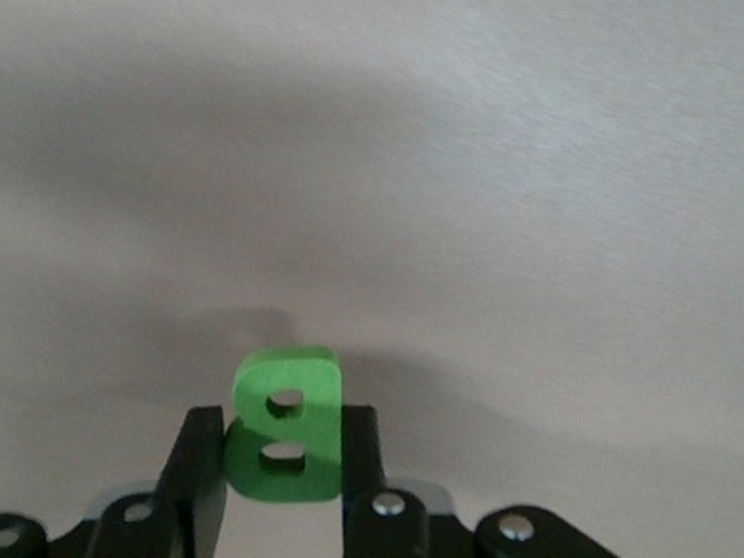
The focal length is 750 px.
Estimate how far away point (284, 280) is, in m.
0.18
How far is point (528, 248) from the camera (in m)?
0.18
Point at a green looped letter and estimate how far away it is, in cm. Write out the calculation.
Position in the image: (284, 436)
Edges: (282, 501), (285, 348)
Apparent size = sqrt((285 - 282)**2 + (501 - 348)**2) = 153 px
Real size ~ 3.1 cm
Distance = focal length * real size / apparent size = 750 * 3.1 / 153 = 15.2 cm
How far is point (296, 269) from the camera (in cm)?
17.8
